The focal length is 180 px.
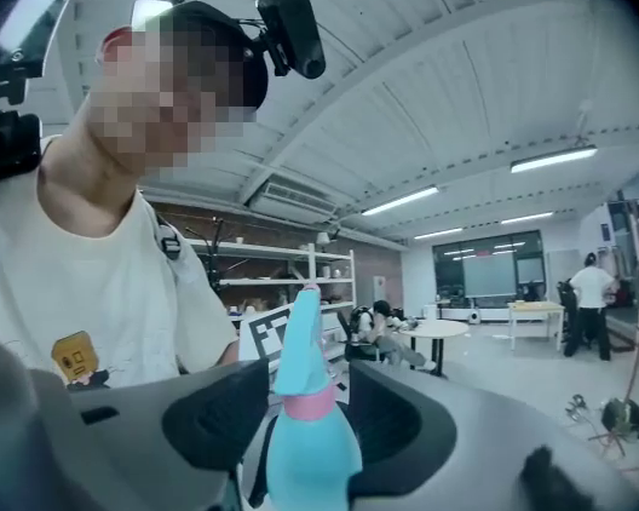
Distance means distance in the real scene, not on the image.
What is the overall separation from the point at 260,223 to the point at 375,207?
211.1cm

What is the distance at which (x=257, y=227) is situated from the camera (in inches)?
129.54

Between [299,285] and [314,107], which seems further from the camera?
[299,285]

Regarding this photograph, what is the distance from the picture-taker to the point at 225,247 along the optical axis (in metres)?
2.227

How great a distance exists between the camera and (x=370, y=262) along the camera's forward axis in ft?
18.962

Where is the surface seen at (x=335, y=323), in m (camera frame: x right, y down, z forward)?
(0.315, 1.276, 3.264)

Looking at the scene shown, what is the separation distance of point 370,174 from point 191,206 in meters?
2.940

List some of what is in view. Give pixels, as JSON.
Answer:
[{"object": "collar", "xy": [309, 406]}]

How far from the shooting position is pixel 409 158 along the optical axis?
2362 mm

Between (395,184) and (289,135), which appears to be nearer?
(289,135)

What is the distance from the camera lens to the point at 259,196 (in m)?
2.765

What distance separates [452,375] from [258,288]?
11.374 feet

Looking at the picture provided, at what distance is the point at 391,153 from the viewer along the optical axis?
2.298m

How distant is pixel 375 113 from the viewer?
1656 mm

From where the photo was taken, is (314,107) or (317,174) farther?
(317,174)

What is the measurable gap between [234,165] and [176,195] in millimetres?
1043

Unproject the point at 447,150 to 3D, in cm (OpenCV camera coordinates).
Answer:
(177.2, -147.7, 211.4)

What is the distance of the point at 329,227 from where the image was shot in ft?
14.019
